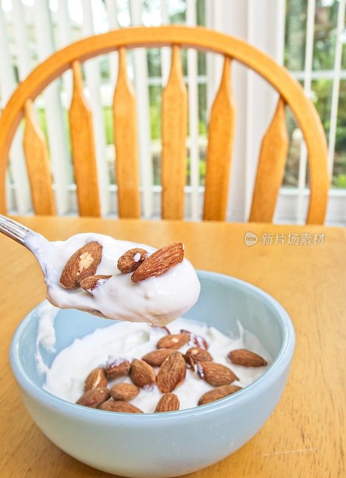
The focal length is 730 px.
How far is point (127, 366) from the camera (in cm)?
32.5
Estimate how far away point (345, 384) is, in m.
0.326
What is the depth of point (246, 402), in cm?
26.5
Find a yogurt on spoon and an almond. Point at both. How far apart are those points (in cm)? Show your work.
Yogurt on spoon: pixel (119, 284), depth ≈ 30.5 cm
Almond: pixel (159, 262), depth ≈ 29.7 cm
Gap across the image ≈ 2.0 cm
Depth gap = 30.5 - 29.7 = 0.8 cm
Straight-line distance = √(gap across the image² + depth gap²) = √(2.0² + 0.8²) = 2.2 cm
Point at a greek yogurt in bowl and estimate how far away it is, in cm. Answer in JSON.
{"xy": [138, 347], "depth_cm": 34.8}
